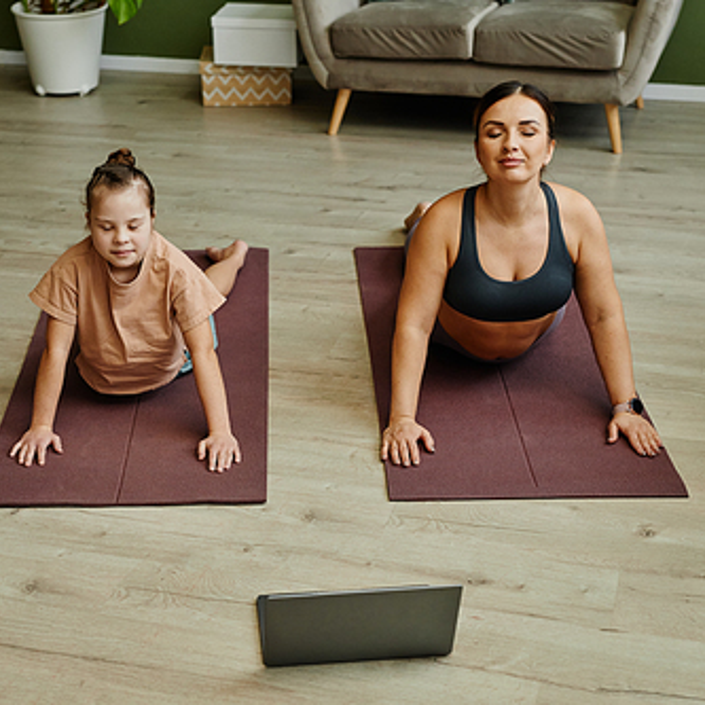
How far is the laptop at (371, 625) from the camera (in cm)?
139.7
